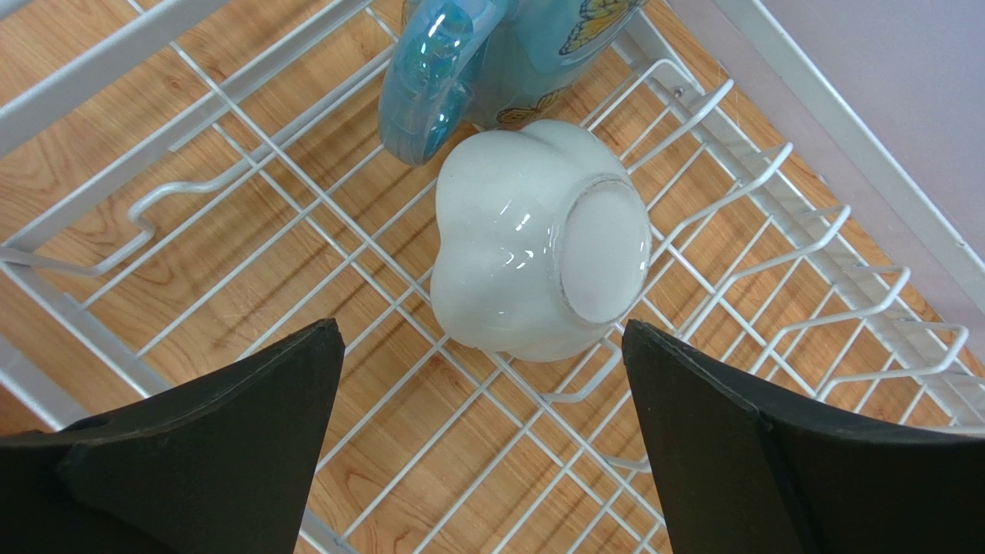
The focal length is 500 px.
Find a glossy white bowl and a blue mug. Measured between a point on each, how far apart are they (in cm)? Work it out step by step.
Glossy white bowl: at (539, 275), depth ≈ 15.9 cm
Blue mug: at (501, 64), depth ≈ 17.3 cm
Difference across the image ≈ 7.5 cm
Depth difference = 17.3 − 15.9 = 1.4 cm
Straight-line distance = √(difference across the image² + depth difference²) = √(7.5² + 1.4²) = 7.6 cm
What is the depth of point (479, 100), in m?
0.20
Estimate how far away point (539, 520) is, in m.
0.26
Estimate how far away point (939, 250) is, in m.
0.21
